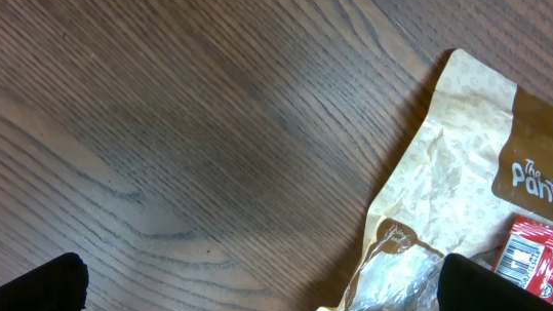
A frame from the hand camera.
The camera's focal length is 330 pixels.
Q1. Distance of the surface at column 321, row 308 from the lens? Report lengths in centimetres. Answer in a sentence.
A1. The depth of the surface at column 321, row 308 is 20 centimetres.

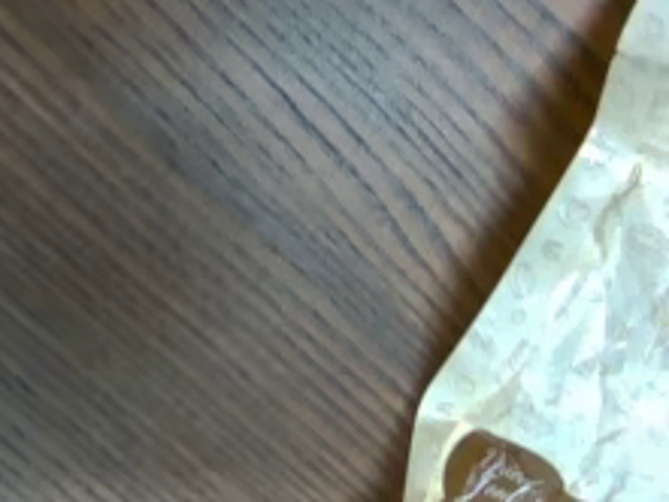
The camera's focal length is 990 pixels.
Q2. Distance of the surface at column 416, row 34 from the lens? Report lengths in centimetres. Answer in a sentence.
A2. The depth of the surface at column 416, row 34 is 19 centimetres.

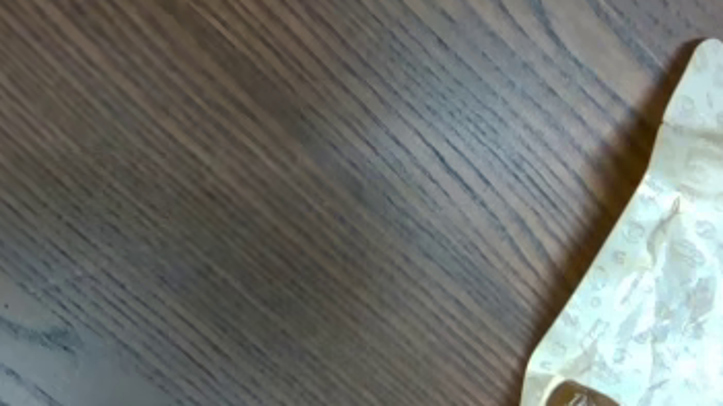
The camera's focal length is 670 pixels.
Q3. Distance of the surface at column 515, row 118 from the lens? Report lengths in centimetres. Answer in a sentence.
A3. The depth of the surface at column 515, row 118 is 19 centimetres.

